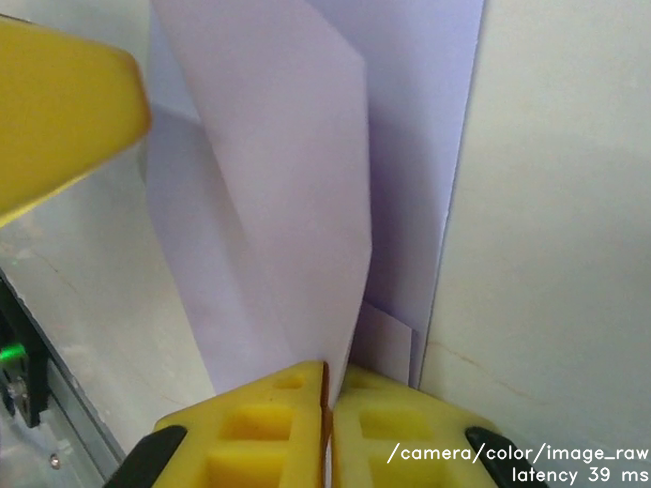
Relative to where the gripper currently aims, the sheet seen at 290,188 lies 0.8 cm left and 4.0 cm up.
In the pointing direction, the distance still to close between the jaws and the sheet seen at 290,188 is 1.5 cm.
